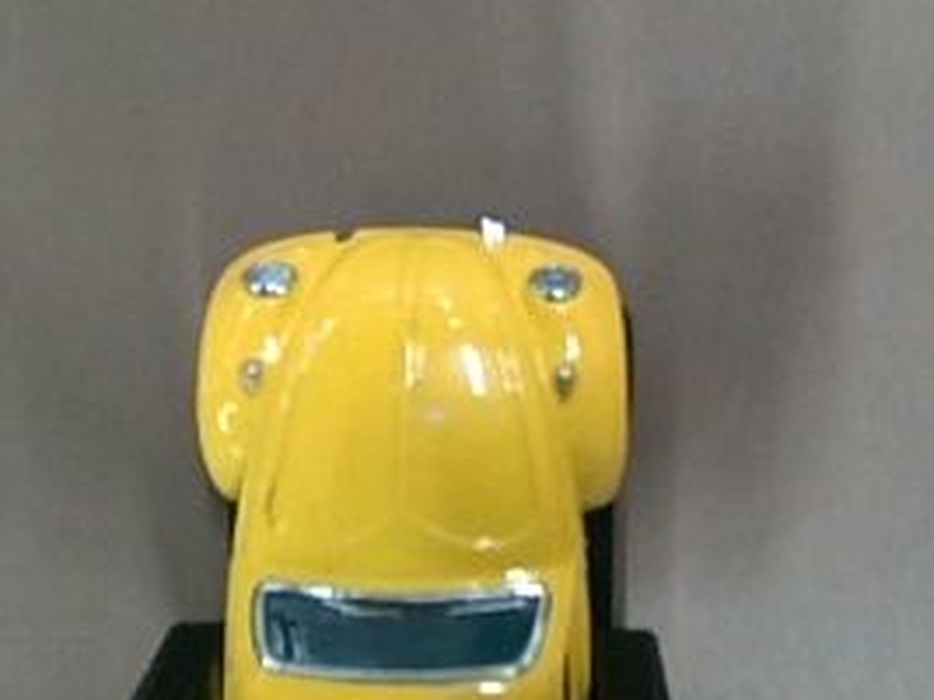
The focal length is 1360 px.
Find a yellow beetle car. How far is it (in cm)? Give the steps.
Pixel: (411, 390)
Edges: (229, 633), (589, 633)
Size in the image = 589 - 229 = 360 px
Actual size ≈ 3.5 cm
Depth = focal length * actual size / size in the image = 1360 * 3.5 / 360 = 13.2 cm
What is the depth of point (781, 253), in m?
0.16
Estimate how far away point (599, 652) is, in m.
0.15
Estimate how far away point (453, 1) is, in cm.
15.6
